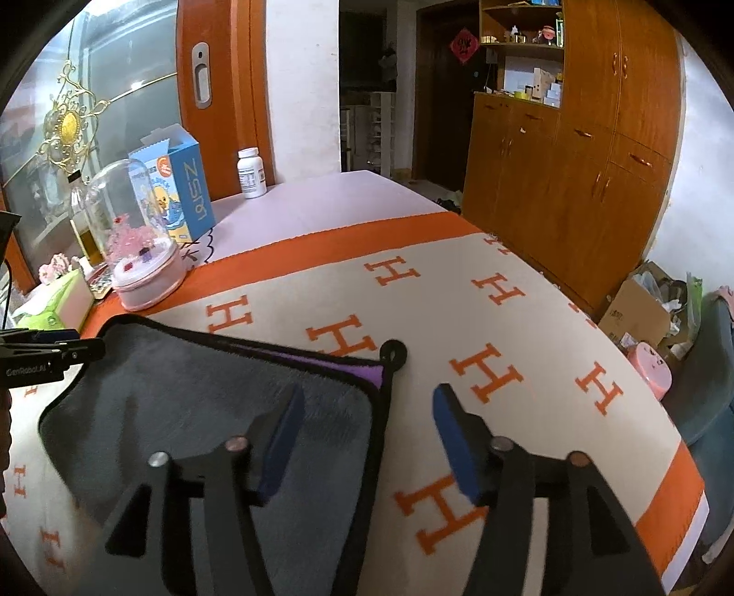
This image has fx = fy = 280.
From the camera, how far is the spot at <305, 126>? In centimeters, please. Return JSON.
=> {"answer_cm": 51.0}
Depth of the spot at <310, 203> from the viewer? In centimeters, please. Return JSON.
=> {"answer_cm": 45.1}
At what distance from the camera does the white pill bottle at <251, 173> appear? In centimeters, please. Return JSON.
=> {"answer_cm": 46.2}
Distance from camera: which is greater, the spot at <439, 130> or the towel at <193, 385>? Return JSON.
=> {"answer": "spot at <439, 130>"}
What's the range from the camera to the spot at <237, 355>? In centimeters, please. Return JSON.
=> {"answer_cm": 20.1}
